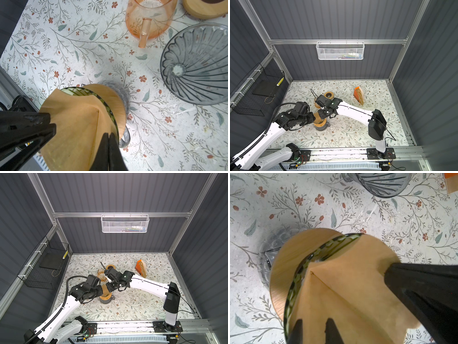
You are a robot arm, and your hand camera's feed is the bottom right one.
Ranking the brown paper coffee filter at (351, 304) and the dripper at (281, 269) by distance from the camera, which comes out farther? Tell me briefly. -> Probably the brown paper coffee filter.
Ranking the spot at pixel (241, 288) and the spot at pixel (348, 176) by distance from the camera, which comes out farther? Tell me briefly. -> Probably the spot at pixel (348, 176).
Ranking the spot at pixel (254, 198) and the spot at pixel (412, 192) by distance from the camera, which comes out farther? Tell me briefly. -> Probably the spot at pixel (412, 192).
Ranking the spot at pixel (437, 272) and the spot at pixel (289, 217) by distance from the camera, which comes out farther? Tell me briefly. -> Probably the spot at pixel (289, 217).
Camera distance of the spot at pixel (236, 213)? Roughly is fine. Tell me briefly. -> About 187 mm.
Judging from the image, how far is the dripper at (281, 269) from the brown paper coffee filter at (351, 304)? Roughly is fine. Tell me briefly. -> Estimated: 71 mm.
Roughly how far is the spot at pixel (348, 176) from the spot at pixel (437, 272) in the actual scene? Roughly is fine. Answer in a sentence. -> I'd say 225 mm.
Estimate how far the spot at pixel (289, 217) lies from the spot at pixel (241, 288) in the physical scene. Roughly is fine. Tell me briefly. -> approx 122 mm
